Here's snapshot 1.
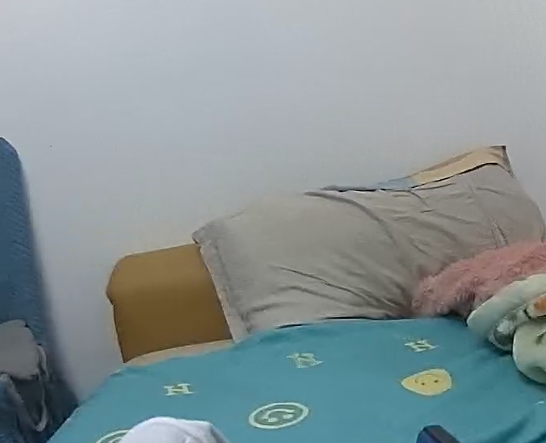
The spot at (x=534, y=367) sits 66.1 cm from the camera.
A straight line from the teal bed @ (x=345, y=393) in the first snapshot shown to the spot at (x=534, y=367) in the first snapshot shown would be 24.4 cm long.
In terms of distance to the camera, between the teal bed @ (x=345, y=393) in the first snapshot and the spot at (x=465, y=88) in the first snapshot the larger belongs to the spot at (x=465, y=88) in the first snapshot.
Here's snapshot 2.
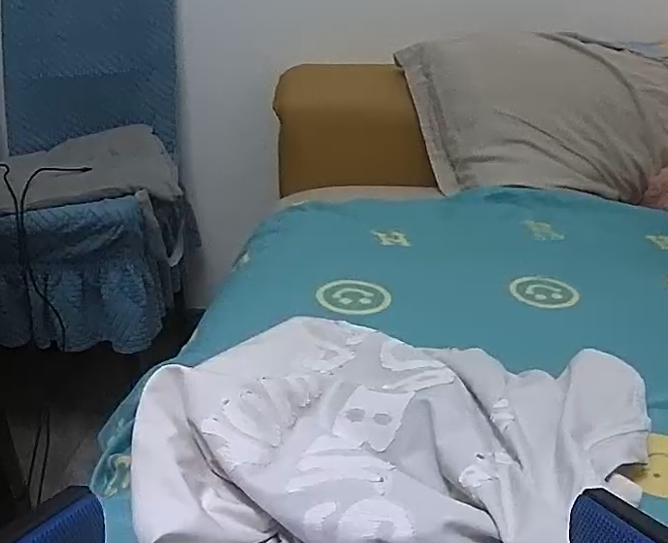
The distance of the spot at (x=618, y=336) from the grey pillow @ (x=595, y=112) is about 53.6 cm.
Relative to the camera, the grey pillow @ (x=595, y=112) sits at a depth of 106.1 cm.
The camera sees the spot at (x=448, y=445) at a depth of 38.8 cm.
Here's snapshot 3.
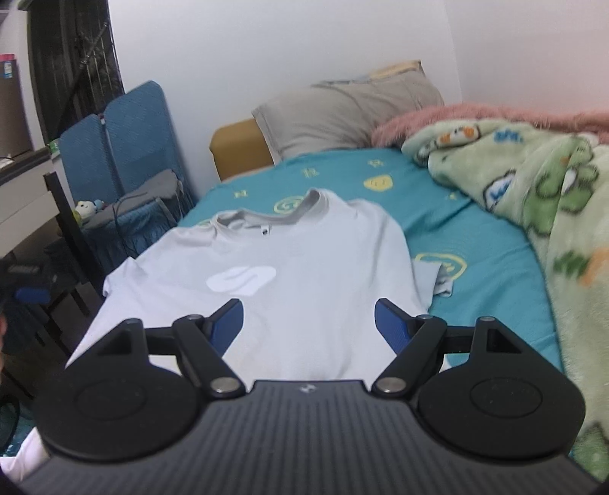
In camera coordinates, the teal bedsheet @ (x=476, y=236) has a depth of 37.0 cm.
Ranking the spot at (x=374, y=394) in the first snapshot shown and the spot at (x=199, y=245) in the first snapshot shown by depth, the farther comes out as the spot at (x=199, y=245) in the first snapshot shown.
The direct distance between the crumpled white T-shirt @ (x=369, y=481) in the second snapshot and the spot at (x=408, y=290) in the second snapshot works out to 39.8 cm.
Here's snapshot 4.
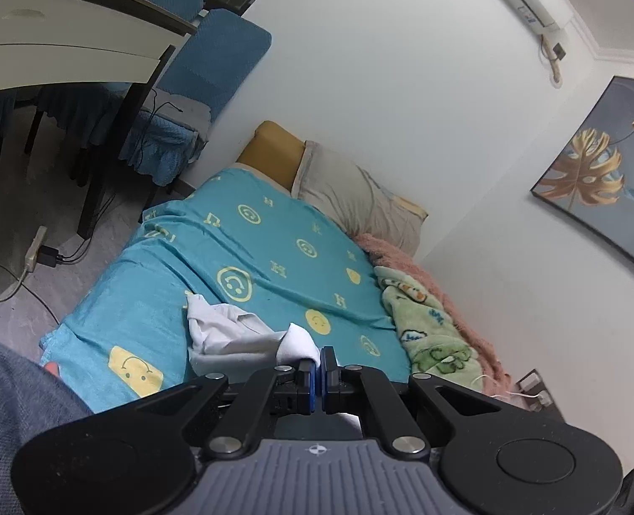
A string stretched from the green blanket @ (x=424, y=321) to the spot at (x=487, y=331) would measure 36.2 cm.
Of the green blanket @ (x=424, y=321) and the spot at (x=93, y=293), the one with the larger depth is the green blanket @ (x=424, y=321).
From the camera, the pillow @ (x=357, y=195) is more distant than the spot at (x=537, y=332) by 43.1 cm.
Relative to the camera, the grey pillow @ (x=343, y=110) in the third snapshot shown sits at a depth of 87.7 cm.
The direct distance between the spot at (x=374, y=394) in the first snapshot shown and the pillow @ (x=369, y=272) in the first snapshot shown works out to 37.9 cm.
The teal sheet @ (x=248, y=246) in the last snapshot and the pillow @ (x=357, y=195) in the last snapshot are 70.7 cm apart.
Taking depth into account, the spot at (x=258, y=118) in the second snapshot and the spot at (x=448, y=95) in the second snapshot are 39.1 cm apart.
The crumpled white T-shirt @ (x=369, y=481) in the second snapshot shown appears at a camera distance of 35.9 cm.
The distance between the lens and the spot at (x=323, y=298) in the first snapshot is 106.5 cm.
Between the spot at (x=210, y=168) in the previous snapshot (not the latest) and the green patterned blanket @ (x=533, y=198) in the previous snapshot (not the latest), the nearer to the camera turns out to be the green patterned blanket @ (x=533, y=198) in the previous snapshot (not the latest).
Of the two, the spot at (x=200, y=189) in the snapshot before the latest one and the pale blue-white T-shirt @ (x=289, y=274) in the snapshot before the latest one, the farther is the spot at (x=200, y=189) in the snapshot before the latest one.
